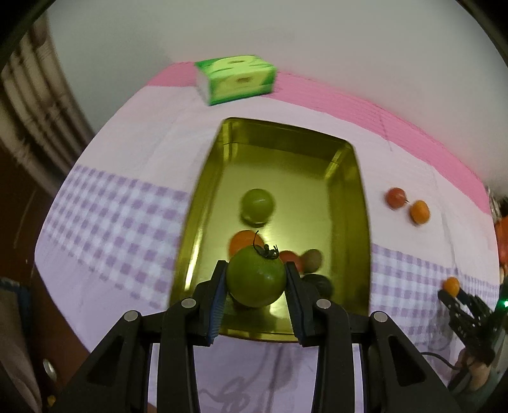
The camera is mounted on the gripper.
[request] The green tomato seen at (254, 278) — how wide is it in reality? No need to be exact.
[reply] 3 cm
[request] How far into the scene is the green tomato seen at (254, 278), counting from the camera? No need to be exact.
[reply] 10 cm
